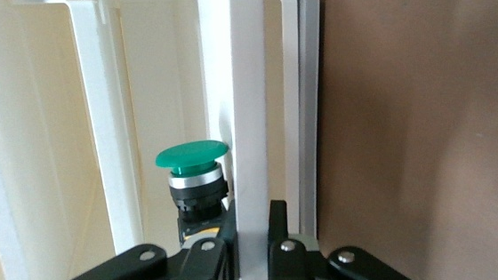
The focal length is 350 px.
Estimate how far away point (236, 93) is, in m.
0.119
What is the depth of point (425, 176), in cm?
17.7
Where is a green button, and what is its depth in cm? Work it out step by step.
Pixel: (192, 158)
Edge pixels: (158, 165), (225, 153)
Span in the image = √((225 - 158)² + (165 - 153)²) = 68 px
True span ≈ 3.0 cm
Depth = focal length · true span / span in the image = 350 · 3.0 / 68 = 15.4 cm
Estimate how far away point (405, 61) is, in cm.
18.3
